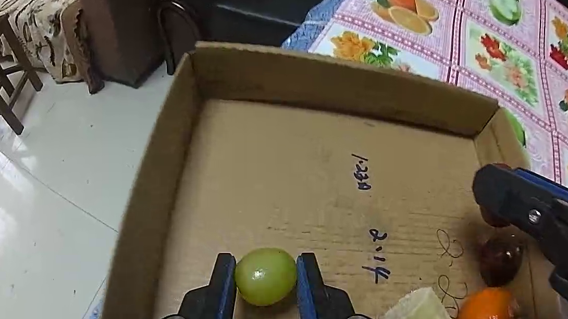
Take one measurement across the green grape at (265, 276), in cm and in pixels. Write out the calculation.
Actual size ≈ 2.4 cm
Edge pixels: (264, 247), (267, 306)
Size in the image = sqrt((267 - 264)^2 + (306 - 247)^2) = 59 px
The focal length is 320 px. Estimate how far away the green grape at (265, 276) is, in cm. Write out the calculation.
Depth = focal length * actual size / size in the image = 320 * 2.4 / 59 = 13.0 cm
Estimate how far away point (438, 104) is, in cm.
17.9
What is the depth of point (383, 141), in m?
0.186
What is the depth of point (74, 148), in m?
1.138
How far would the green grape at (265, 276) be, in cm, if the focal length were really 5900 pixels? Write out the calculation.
Depth = focal length * actual size / size in the image = 5900 * 2.4 / 59 = 240.0 cm
